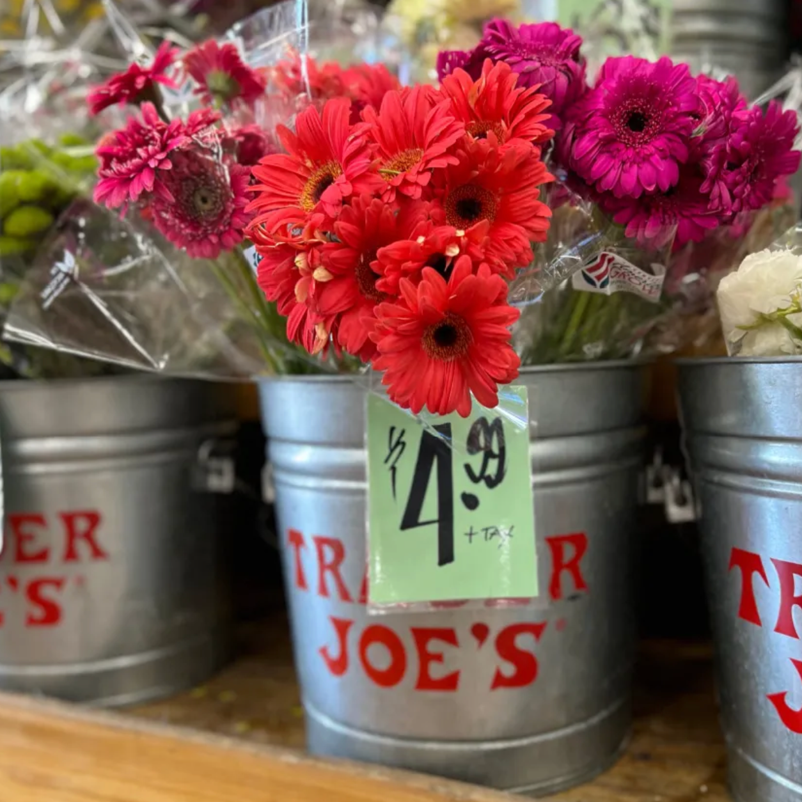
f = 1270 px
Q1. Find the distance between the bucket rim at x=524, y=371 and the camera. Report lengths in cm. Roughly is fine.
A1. ~89 centimetres

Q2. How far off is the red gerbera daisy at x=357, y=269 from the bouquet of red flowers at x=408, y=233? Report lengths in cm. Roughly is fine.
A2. ~4 centimetres

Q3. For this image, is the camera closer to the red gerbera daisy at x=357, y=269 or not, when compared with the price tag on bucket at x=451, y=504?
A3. yep

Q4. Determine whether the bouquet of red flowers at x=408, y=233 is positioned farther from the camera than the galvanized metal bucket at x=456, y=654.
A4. nope

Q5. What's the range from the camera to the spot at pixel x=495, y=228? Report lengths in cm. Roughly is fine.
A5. ~77 centimetres

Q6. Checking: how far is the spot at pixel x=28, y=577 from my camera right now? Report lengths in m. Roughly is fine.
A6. ~1.09 metres

